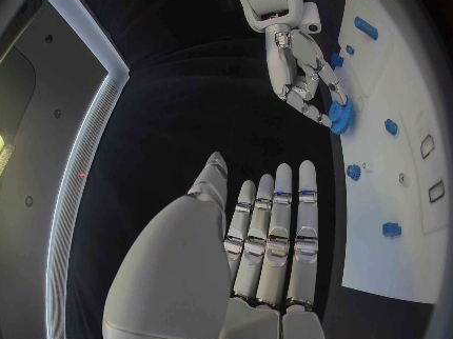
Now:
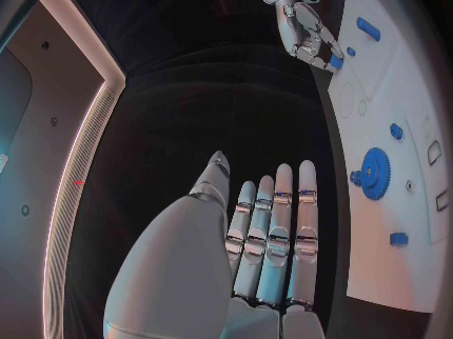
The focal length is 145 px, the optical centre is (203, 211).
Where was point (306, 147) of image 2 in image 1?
[306, 146]
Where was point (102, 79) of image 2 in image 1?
[106, 71]
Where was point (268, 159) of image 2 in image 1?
[268, 157]
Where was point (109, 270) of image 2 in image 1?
[111, 260]
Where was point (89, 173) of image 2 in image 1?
[92, 165]
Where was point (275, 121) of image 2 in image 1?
[277, 117]
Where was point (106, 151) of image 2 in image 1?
[110, 143]
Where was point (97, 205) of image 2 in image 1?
[100, 197]
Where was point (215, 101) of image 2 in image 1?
[218, 95]
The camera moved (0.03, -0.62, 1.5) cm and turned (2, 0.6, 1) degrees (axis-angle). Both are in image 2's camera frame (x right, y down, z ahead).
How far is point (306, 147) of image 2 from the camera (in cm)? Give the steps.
Match in image 1: (306, 146)
Lens distortion: too large to triangulate
Depth by eye ≈ 52.5 cm
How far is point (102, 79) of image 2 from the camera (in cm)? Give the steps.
Match in image 1: (106, 71)
Lens distortion: too large to triangulate
Depth by eye ≈ 108.0 cm
